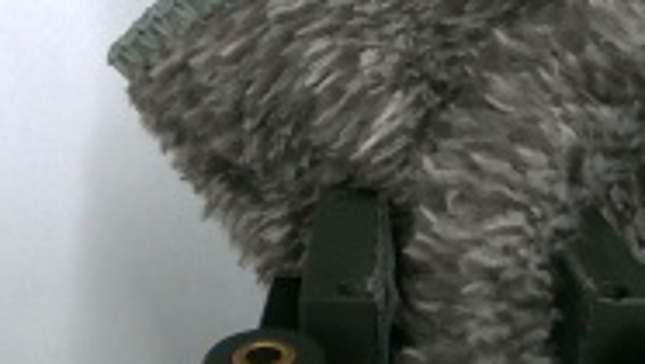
1. I'd like to know the distance between the grey fuzzy cloth at column 480, row 67 and the spot at column 376, row 244. I need it in m.
Roughly 0.025 m
2. I'd like to know the distance between the spot at column 112, row 12 and the spot at column 78, row 143. I need it in m.
Roughly 0.038 m
3. I'd like to know the distance between the spot at column 362, row 39 and the spot at column 32, row 29. I need it in m.
Roughly 0.143 m
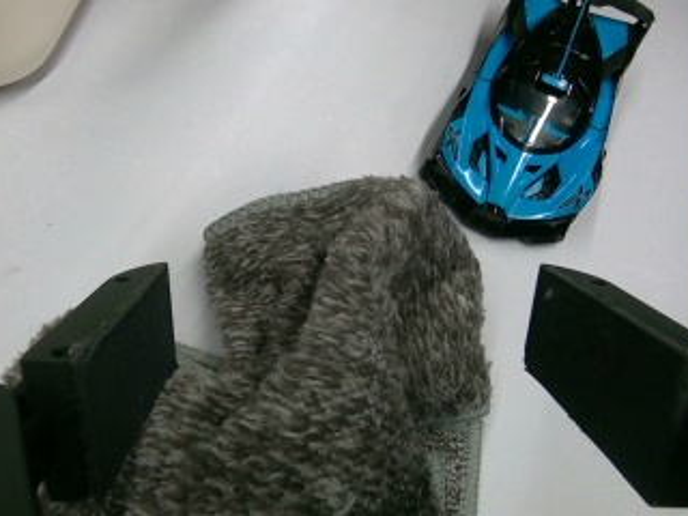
4. I'd like to know the distance between the cloth at column 338, row 323 and the spot at column 342, row 375. I need it in m.
Roughly 0.011 m
5. I'd like to know the distance between the spot at column 304, row 269 and the spot at column 22, row 203. I need it in m.
Roughly 0.124 m
6. I'd like to know the distance between the spot at column 577, row 224 and the spot at column 422, row 261. I need it in m.
Roughly 0.108 m
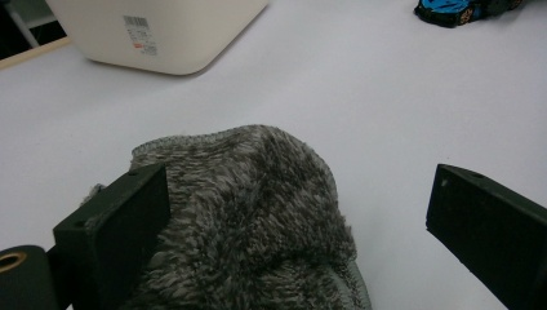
7. I'd like to know the distance between the fuzzy grey knitted cloth at column 252, row 218 and the bin at column 160, row 32. I need it in m.
Roughly 0.221 m
8. I'd like to know the distance between the spot at column 288, row 252 and the spot at column 476, row 109. I need it in m.
Roughly 0.228 m
9. I'd like to know the distance between the spot at column 223, row 177 and the spot at column 368, row 12. I need it in m.
Roughly 0.385 m
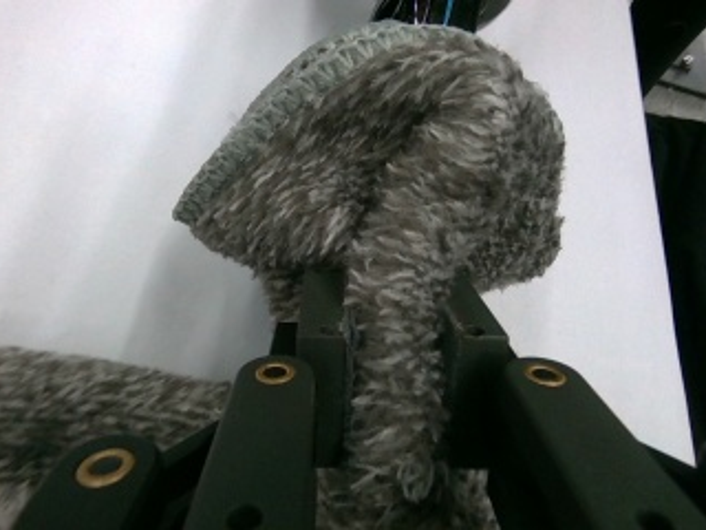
10. I'd like to know the distance between the spot at column 248, row 76 and the sock at column 400, row 166. I need it in m.
Roughly 0.124 m
11. I'd like to know the distance between the spot at column 572, row 261 and the spot at column 603, row 378. I need it in m.
Roughly 0.044 m
12. I'd like to know the distance between the spot at column 576, row 460 and the spot at column 413, row 495. I need it in m.
Roughly 0.030 m
